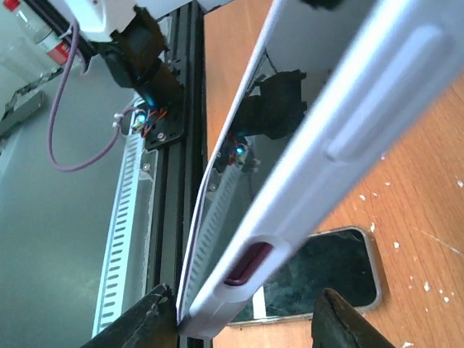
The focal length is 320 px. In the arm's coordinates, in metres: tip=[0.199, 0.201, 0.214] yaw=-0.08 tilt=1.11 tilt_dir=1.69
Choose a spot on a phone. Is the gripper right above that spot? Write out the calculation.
Phone: pixel (335, 259)
Spot straight below the gripper: (247, 299)
Offset right in the picture ≈ 0.005 m
Offset up in the picture ≈ 0.083 m
Picture right, in the arm's axes = (cos(yaw), sin(yaw)) = (cos(-0.08), sin(-0.08)) = (0.997, -0.080)
Picture up, in the arm's axes = (-sin(yaw), cos(yaw)) = (0.080, 0.997)
Move = offset right · picture right + offset up · picture up = 0.005 · (0.997, -0.080) + 0.083 · (0.080, 0.997) = (0.012, 0.082) m
New position = tip + move = (0.199, 0.201) + (0.012, 0.082) = (0.211, 0.283) m
Distance to move = √(0.012² + 0.082²) = 0.083 m
Lined up (within 0.02 m)? 0.083 ≥ 0.02, so no
